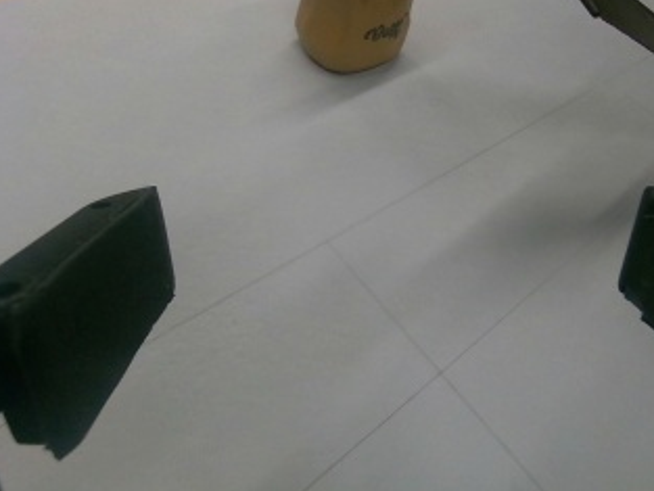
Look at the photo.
Point (544, 101): less than 20 cm from camera? Answer in JSON.
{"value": false}
Point (517, 464) and point (55, 141): which is further from the camera? Answer in JSON.
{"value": "point (55, 141)"}
distance camera point (197, 389)
Give it in centimeters. Answer in JSON.
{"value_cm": 20.4}
Who is nearer to the camera, point (109, 425) or point (21, 216)? Answer in JSON.
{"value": "point (109, 425)"}
Please give distance of point (55, 141) from point (21, 216). Give it in centimeters. Answer in JSON.
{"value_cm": 5.4}
What is the Euclidean distance between point (517, 464) and point (544, 101) in centimeters? Answer in JSON.
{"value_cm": 27.6}
Determine whether point (115, 452) is positioned at a distance of less than 30 cm from the camera. Answer in JSON.
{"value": true}
